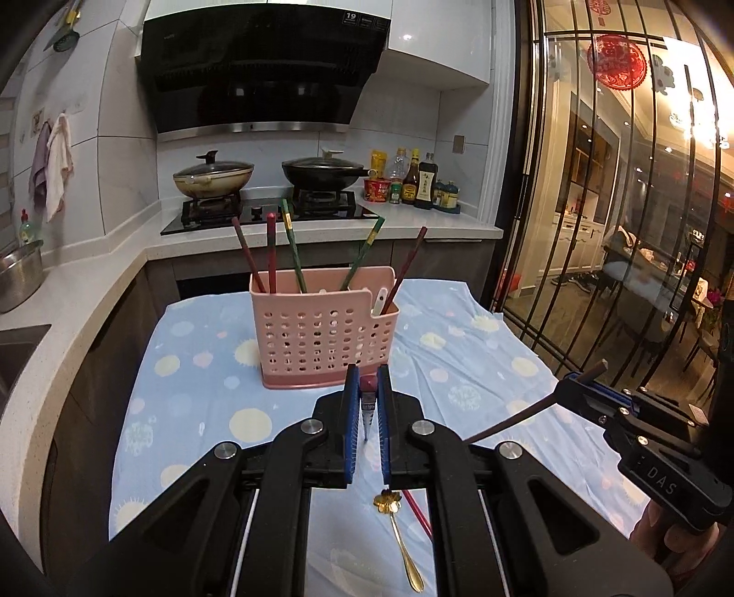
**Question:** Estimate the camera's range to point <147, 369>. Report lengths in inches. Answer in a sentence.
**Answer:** From where the picture was taken, point <147, 369> is about 12.9in away.

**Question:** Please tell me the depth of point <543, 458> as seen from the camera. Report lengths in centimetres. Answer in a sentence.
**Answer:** Point <543, 458> is at a depth of 27.3cm.

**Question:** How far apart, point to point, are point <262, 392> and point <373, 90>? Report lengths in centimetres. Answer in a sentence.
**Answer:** The actual distance between point <262, 392> and point <373, 90> is close to 141.7cm.

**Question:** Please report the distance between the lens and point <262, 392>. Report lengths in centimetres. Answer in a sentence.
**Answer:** In this image, the depth of point <262, 392> is roughly 34.5cm.

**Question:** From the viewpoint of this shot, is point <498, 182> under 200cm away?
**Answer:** yep

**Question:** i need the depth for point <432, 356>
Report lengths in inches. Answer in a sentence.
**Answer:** The distance from the camera to point <432, 356> is 17.6in.

